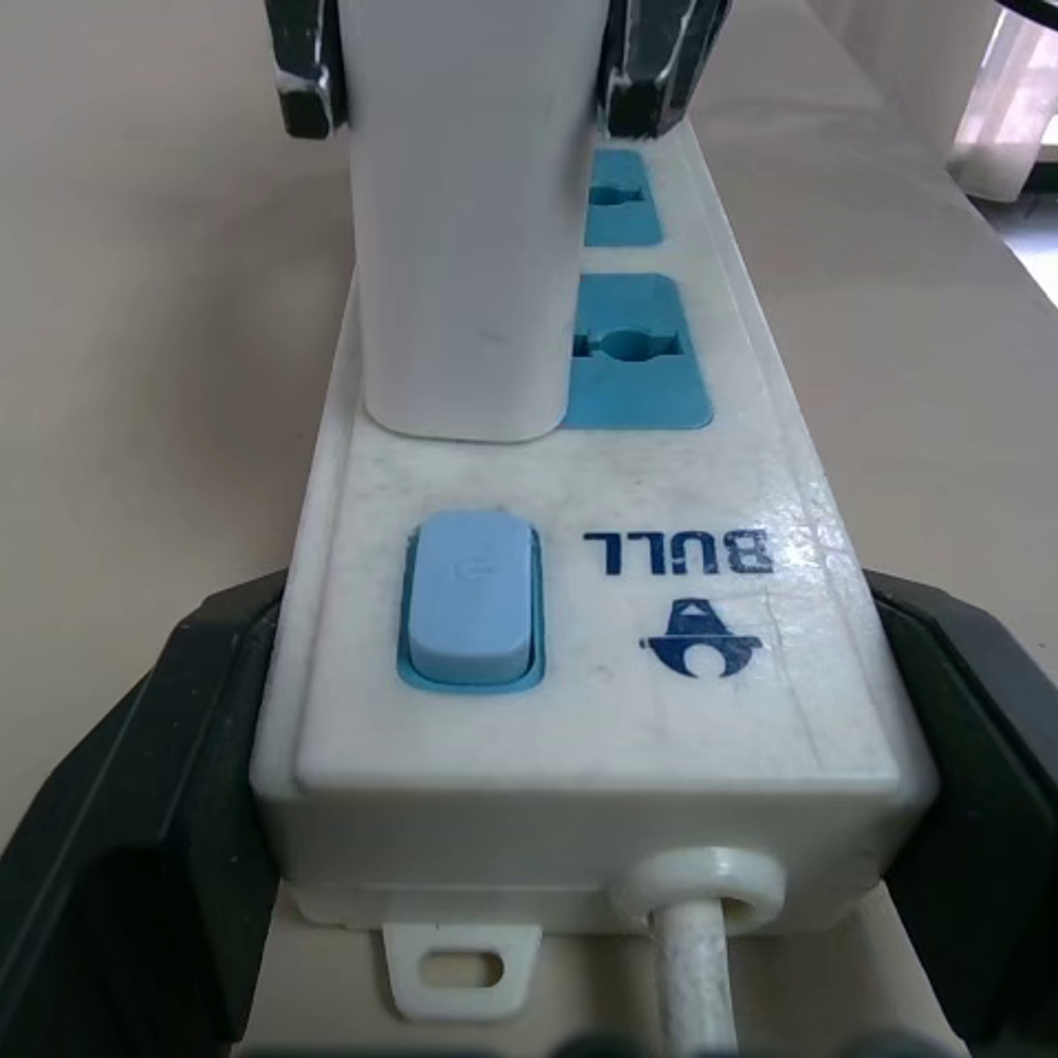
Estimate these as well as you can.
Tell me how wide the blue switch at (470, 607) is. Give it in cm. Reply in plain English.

The span of the blue switch at (470, 607) from edge to edge is 1.2 cm.

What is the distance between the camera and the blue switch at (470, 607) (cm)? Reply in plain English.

The image puts the blue switch at (470, 607) at a depth of 7.9 cm.

